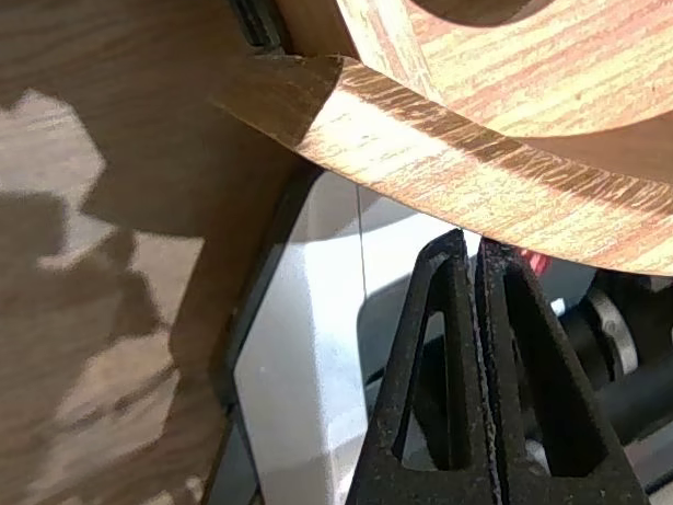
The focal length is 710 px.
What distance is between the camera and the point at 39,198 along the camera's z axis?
2.280ft

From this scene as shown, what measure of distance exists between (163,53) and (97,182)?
0.135 meters

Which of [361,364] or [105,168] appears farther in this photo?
[105,168]

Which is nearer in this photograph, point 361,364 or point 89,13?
point 361,364

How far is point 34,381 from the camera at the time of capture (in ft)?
2.403

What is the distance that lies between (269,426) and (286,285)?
0.354ft

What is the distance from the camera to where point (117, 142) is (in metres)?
0.696

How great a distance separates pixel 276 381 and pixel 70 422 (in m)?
0.343

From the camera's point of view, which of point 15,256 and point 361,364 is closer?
point 361,364

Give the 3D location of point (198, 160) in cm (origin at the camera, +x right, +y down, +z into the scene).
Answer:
(-13.0, -8.9, 71.4)

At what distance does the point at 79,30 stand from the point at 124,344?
0.978 feet

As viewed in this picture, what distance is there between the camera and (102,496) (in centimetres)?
77.2

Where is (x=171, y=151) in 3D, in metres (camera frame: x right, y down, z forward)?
(-0.154, -0.096, 0.706)

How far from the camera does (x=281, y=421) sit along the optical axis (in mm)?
511

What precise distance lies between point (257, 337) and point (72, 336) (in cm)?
31.2

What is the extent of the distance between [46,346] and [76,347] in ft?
0.087

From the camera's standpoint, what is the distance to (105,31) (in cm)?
67.8

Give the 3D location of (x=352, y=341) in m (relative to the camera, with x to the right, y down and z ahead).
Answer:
(0.013, 0.062, 0.499)

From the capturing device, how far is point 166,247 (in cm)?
72.5

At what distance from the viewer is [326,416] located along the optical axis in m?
0.510

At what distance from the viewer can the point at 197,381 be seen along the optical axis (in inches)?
29.98
